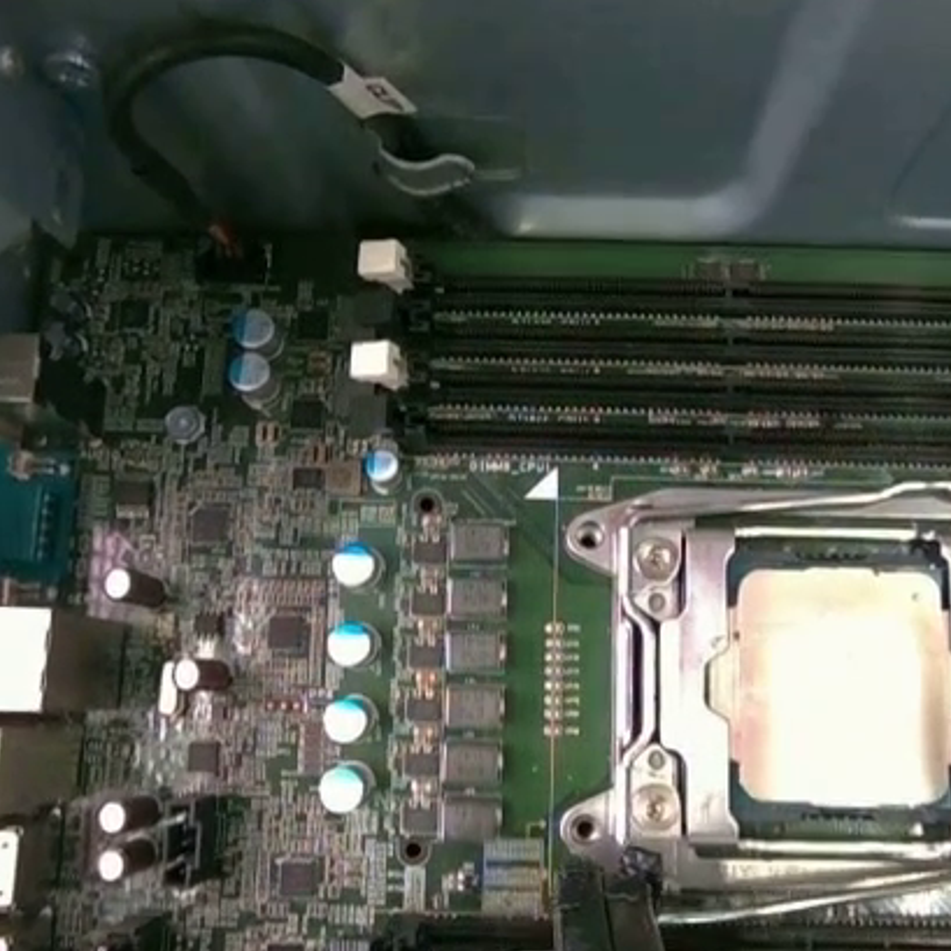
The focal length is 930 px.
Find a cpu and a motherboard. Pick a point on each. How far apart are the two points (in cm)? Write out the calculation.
Cpu: at (840, 689), depth ≈ 17.2 cm
Motherboard: at (482, 633), depth ≈ 17.6 cm
Offset across the image ≈ 6.8 cm
Depth offset = 17.6 - 17.2 = 0.4 cm
Straight-line distance = sqrt(offset across the image^2 + depth offset^2) = sqrt(6.8^2 + 0.4^2) = 6.8 cm
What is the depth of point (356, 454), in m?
0.186
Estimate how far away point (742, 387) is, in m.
0.187
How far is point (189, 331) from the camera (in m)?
0.191
